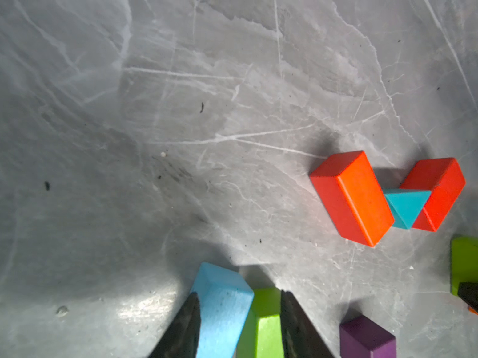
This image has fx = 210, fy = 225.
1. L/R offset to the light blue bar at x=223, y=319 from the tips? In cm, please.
1.2 left
